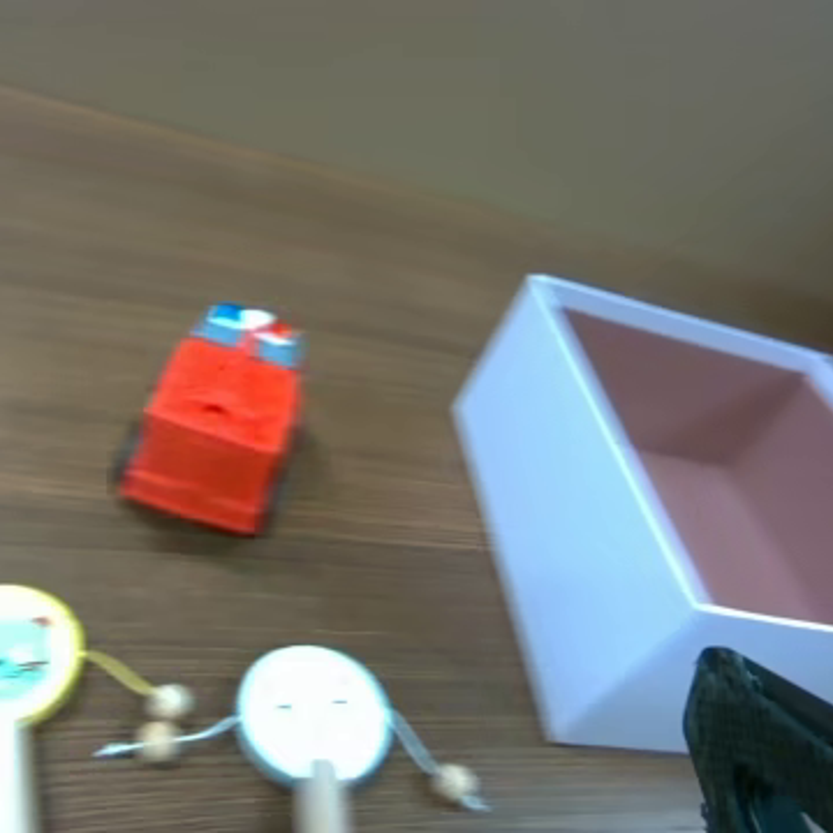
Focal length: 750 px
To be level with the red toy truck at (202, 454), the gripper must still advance 0.154 metres.
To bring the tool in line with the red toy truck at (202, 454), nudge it left.
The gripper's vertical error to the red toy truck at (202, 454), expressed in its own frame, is 0.052 metres down.
